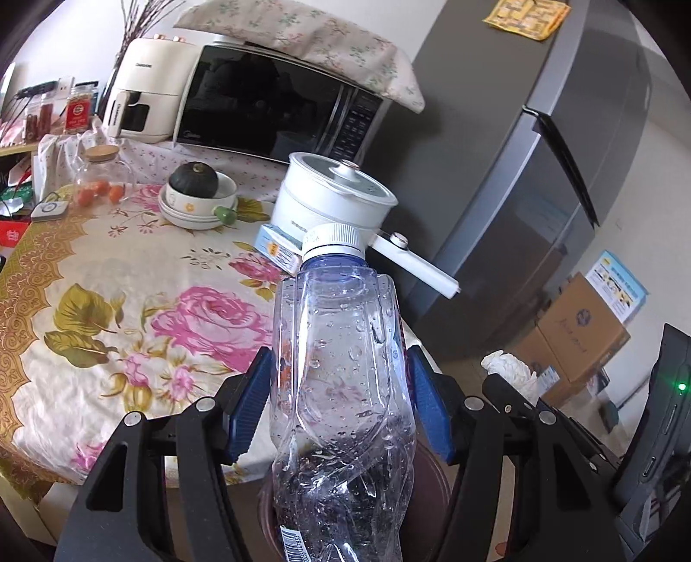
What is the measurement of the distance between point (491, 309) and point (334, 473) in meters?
0.833

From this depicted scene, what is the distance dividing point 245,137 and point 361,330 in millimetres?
591

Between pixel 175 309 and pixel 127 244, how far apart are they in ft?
0.598

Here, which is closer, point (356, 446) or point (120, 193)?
point (356, 446)

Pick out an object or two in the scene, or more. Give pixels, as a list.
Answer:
- jar (101, 181)

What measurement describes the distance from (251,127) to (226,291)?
38.8 cm

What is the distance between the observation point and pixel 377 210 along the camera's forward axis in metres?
0.469

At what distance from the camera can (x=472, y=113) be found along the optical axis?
495 millimetres

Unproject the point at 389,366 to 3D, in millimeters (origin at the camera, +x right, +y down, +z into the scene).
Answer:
(19, 32, 100)

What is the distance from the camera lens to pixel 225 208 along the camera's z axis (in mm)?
434

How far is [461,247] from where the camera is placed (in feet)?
1.764

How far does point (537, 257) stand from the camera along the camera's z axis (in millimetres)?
650

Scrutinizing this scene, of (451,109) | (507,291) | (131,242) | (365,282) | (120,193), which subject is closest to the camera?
(365,282)

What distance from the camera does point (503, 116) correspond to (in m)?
0.417

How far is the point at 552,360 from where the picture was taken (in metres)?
0.768

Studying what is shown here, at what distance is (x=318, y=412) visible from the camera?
89 mm

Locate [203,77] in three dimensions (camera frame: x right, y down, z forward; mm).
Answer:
(-287, -439, 373)

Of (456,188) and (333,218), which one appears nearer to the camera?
(333,218)
